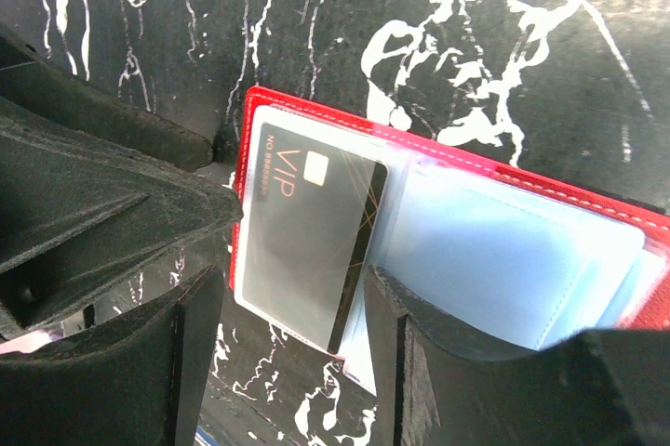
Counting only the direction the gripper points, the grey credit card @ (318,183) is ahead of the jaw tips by 2.6 cm.
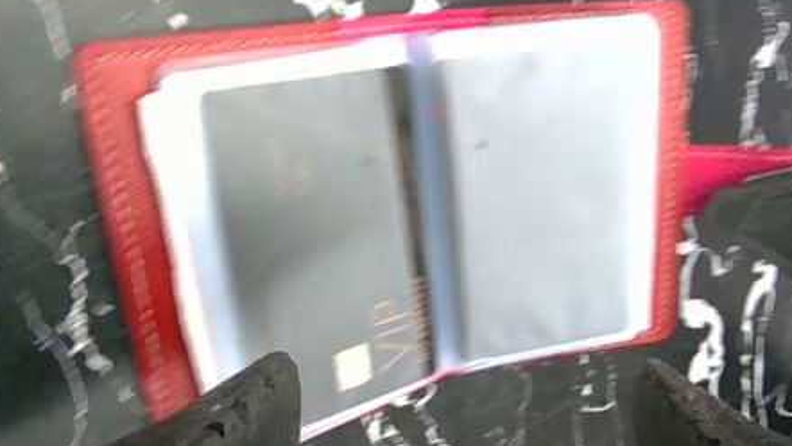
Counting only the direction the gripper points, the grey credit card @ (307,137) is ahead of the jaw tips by 5.8 cm.
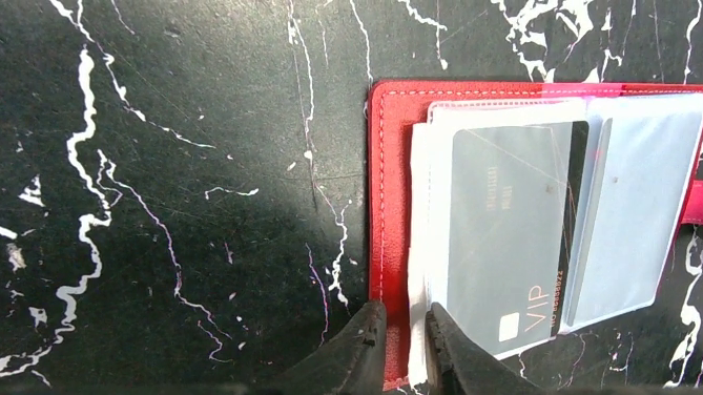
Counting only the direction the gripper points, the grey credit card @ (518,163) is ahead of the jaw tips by 3.5 cm.
